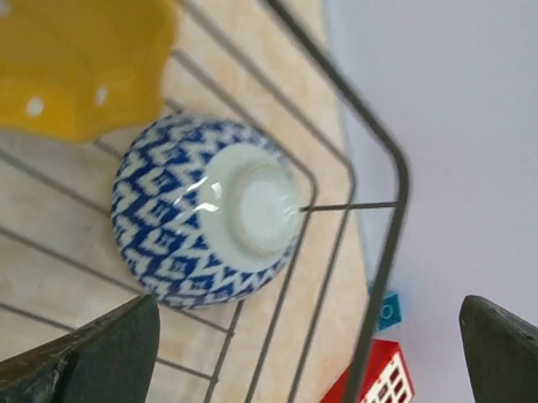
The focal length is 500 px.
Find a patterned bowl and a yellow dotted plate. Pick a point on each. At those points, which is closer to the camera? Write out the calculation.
Patterned bowl: pixel (206, 198), depth ≈ 24.6 cm
Yellow dotted plate: pixel (47, 35), depth ≈ 15.3 cm
Comparison: 15.3 < 24.6
Closer: yellow dotted plate
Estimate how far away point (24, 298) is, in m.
0.246
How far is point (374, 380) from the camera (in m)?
0.430
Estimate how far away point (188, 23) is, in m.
0.321
